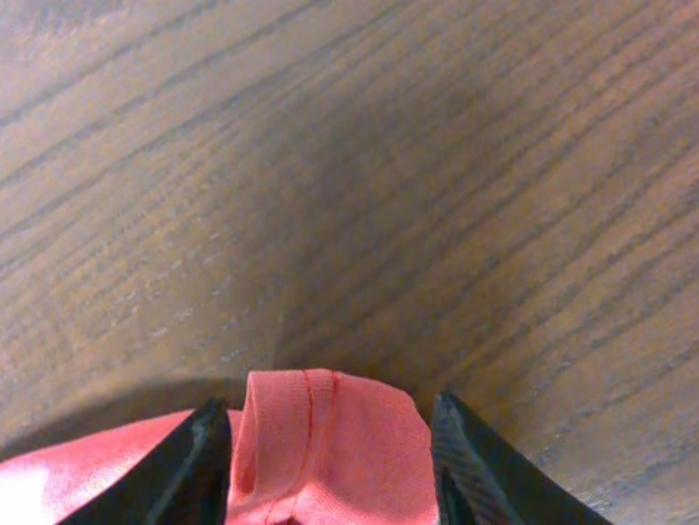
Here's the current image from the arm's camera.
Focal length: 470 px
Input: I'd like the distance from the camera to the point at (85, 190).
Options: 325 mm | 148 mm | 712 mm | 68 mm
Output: 148 mm
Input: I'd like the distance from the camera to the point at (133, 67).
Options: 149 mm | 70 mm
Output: 149 mm
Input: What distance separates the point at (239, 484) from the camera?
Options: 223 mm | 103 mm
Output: 103 mm
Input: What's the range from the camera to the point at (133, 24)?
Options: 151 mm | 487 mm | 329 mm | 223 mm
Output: 151 mm
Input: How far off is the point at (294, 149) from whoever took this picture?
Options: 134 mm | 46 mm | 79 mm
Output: 134 mm
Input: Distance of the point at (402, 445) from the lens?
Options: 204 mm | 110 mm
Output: 110 mm
